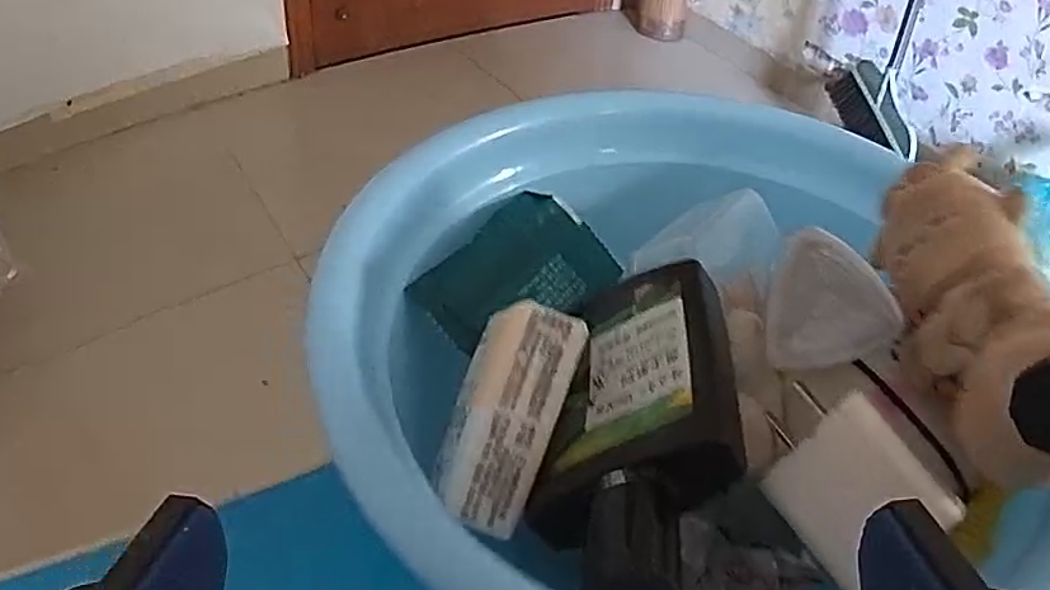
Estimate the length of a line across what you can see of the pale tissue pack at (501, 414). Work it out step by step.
Actual size ~ 2.8 cm
Edges: (457, 397), (552, 434)
Apparent size = sqrt((552 - 457)**2 + (434 - 397)**2) = 102 px
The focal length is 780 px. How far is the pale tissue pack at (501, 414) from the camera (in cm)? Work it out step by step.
Depth = focal length * actual size / apparent size = 780 * 2.8 / 102 = 21.4 cm
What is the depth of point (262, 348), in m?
1.055
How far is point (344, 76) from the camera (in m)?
1.652
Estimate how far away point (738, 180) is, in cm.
32.7
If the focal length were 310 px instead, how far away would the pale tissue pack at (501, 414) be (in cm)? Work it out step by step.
Depth = focal length * actual size / apparent size = 310 * 2.8 / 102 = 8.5 cm
